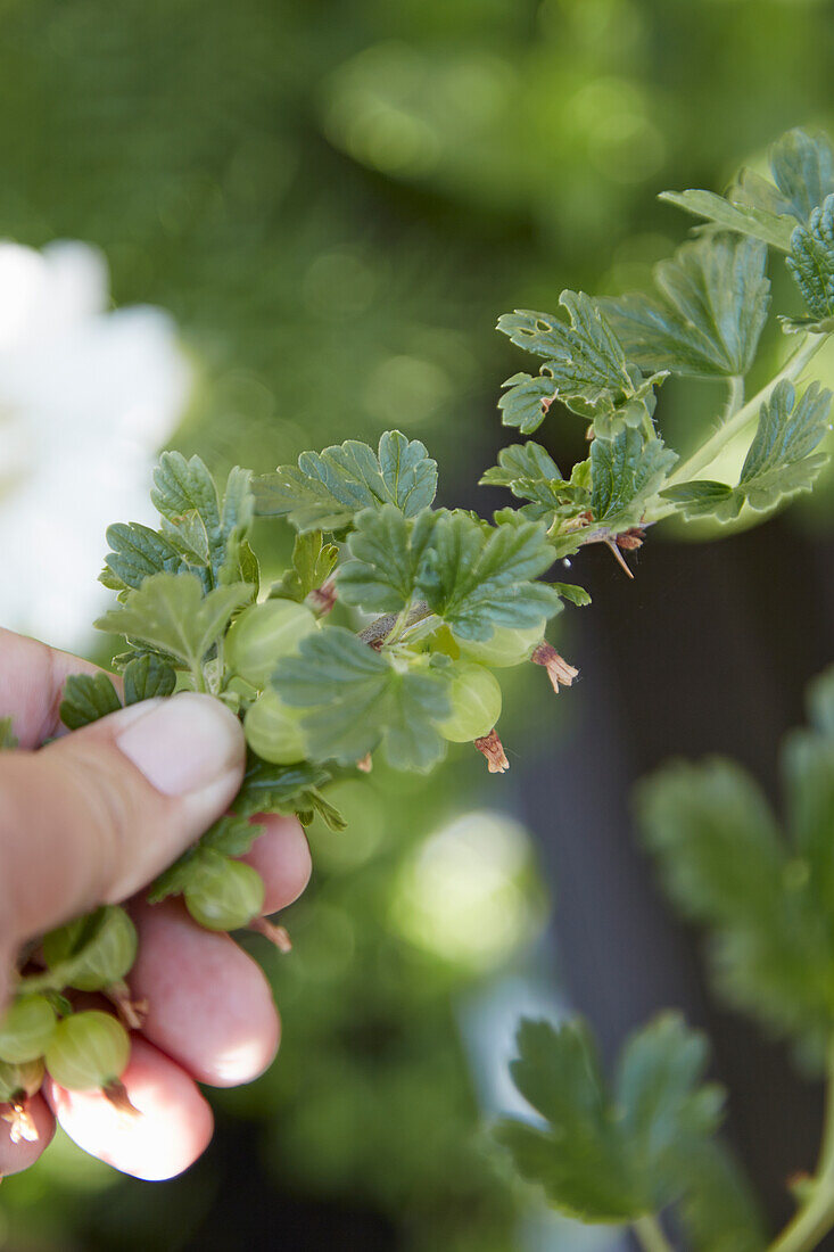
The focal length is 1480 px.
the plant stem at (737, 420), width
(Unit: cm) Answer: 0.3 cm.
Check the length of the lobed leaf at (741, 890). (Unit: cm) Answer: 4.0 cm.
Checking: how far is the lobed leaf at (741, 890) from my camera right now? (Unit: cm) Answer: 19.0 cm.
